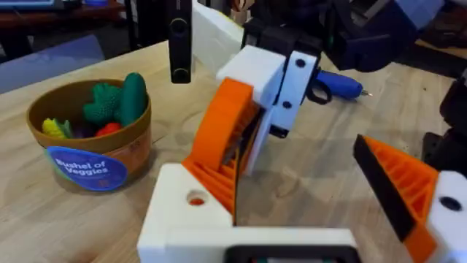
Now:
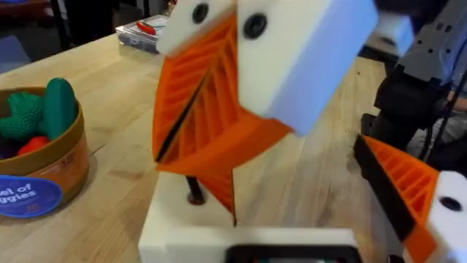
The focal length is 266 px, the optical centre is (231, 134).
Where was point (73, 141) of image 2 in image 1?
[141, 129]
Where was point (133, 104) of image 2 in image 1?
[191, 102]
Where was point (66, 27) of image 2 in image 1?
[135, 29]
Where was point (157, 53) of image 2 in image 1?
hidden
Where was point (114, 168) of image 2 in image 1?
[171, 158]
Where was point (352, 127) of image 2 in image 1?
[411, 145]
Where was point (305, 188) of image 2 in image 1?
[353, 201]
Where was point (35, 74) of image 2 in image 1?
[111, 69]
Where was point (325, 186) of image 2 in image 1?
[375, 203]
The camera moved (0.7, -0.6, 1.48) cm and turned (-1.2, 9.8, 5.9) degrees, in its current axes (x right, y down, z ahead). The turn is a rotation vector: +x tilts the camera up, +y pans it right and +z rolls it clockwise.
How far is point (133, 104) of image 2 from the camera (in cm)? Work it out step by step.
In image 1: (191, 102)
Lens distortion: small
With the camera's turn undone = (191, 102) rotated by (1.2, -9.8, -5.9) degrees = (139, 102)
Parallax in x = 139 - 133 = 6 px, too small to triangulate
Depth by eye ≈ 50.4 cm
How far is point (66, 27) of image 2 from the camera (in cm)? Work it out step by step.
In image 1: (135, 29)
Lens distortion: small
With the camera's turn undone = (135, 29) rotated by (1.2, -9.8, -5.9) degrees = (66, 27)
Parallax in x = 66 - 66 = 0 px, too small to triangulate
Depth by eye ≈ 265.3 cm
